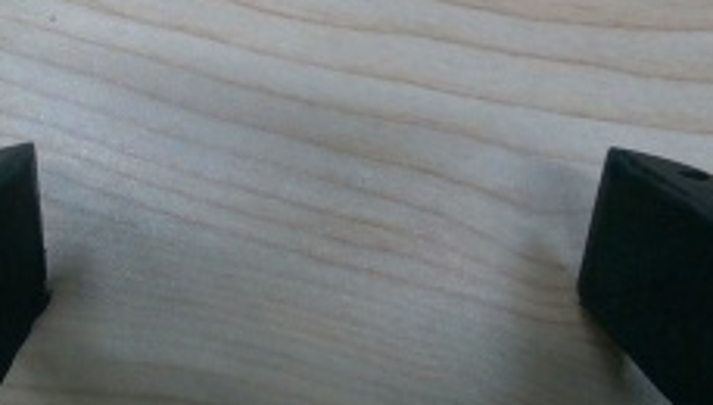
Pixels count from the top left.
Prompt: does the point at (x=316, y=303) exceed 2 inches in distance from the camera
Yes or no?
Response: yes

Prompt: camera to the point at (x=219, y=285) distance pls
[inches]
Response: 4.0

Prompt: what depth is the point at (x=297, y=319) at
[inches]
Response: 3.9

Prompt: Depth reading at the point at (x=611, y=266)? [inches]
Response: 3.6

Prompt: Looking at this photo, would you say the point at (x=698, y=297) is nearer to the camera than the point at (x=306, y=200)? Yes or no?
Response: yes

